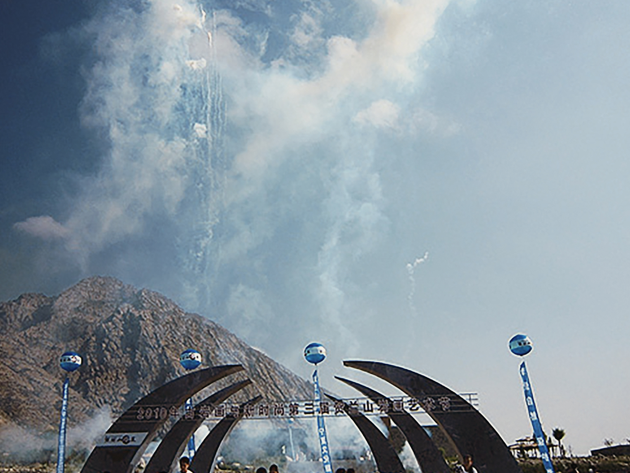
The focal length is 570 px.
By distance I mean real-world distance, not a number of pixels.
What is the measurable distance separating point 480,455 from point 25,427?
6464 cm

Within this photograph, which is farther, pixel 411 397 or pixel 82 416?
pixel 82 416

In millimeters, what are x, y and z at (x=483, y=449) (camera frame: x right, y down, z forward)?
(5419, 6883, 18264)

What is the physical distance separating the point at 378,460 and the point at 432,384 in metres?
5.48

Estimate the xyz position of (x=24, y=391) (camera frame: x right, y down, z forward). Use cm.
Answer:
(-3703, 1982, 7151)

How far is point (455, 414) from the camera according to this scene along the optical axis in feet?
61.9

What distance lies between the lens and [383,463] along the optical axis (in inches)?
892

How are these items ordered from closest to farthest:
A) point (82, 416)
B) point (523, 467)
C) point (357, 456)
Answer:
1. point (523, 467)
2. point (357, 456)
3. point (82, 416)

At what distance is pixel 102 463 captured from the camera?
18.2m

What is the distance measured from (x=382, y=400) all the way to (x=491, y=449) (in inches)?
152

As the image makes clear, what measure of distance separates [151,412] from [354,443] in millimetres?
59163

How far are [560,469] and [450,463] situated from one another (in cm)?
686

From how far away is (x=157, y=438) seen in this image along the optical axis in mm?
74505

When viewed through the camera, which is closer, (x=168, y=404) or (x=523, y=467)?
(x=168, y=404)

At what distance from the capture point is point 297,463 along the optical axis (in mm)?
58935

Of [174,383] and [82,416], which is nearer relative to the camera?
[174,383]

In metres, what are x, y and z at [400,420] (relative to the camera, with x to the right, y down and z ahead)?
(3.27, 7.10, 21.79)

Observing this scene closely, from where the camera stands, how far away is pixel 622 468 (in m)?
28.7

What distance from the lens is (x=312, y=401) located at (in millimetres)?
20381

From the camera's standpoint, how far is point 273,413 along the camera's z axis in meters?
19.5

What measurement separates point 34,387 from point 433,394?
69711mm

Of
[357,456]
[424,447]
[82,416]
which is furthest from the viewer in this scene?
[82,416]

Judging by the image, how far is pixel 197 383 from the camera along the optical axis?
1968 cm
